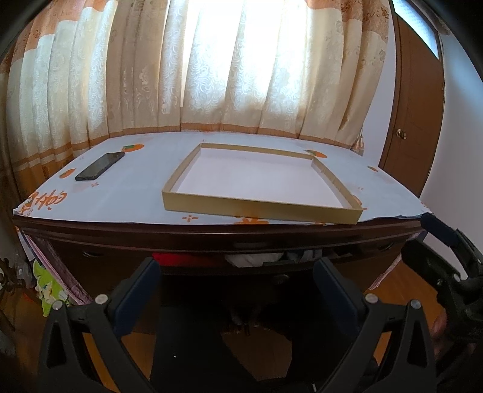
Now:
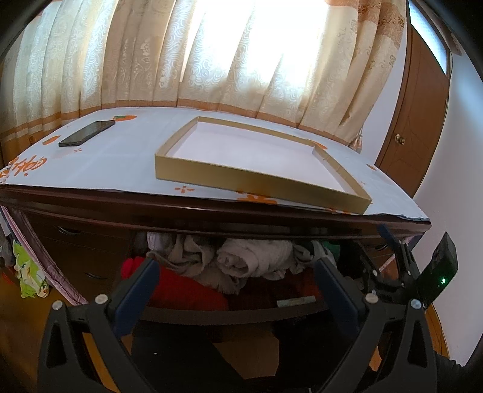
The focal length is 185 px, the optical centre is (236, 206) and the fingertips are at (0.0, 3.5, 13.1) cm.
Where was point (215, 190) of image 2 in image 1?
[216, 217]
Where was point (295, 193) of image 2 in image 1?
[285, 212]
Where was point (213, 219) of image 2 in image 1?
[215, 241]
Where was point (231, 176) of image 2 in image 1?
[228, 204]
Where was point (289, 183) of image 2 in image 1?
[279, 205]
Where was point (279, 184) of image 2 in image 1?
[270, 207]
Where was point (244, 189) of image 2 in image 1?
[239, 213]
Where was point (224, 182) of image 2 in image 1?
[223, 209]
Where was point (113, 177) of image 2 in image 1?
[129, 210]
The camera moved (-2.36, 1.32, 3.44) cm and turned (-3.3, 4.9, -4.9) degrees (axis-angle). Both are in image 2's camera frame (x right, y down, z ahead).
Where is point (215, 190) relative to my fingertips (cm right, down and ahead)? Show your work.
Same point in image 1: (216, 217)
Lens distortion: small
Corrected for the turn = (216, 217) rotated by (3.3, -4.9, 4.9) degrees = (199, 204)
Parallax in x = 199 - 215 = -16 px
Pixels from centre = 199 - 236 = -37 px
Depth = (focal length * move right - pixels from centre * move ahead) / parallax = (185 * (-2.36) - (-37) * 3.44) / (-16) = (-436.6 - (-127.28)) / (-16) = -309.32 / (-16) = 19.3 cm
Right of the camera = (x - centre x) * depth / focal length = (215 - 236) * 19.3 / 185 = -2.2 cm
Down from the camera = (y - centre y) * depth / focal length = (190 - 206) * 19.3 / 185 = -1.7 cm
From the fingertips = (right, down, depth) - fingertips = (-2.2, -1.7, 19.3) - (0.0, 3.5, 13.1) = (-2.2, -5.2, 6.2) cm
Would the fingertips close on that exact spot? no
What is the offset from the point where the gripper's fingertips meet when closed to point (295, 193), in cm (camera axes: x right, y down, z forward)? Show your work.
Same point in image 1: (285, 212)
Lens distortion: small
Corrected for the turn = (285, 212) rotated by (3.3, -4.9, 4.9) degrees = (268, 205)
Parallax in x = 268 - 295 = -27 px
Pixels from centre = 268 - 236 = 32 px
Depth = (focal length * move right - pixels from centre * move ahead) / parallax = (185 * (-2.36) - 32 * 3.44) / (-27) = (-436.6 - 110.08) / (-27) = -546.68 / (-27) = 20.2 cm
Right of the camera ≈ 6.8 cm
Down from the camera ≈ -1.6 cm
From the fingertips = (right, down, depth) - fingertips = (6.8, -1.6, 20.2) - (0.0, 3.5, 13.1) = (6.8, -5.1, 7.1) cm
Would the fingertips close on that exact spot? no
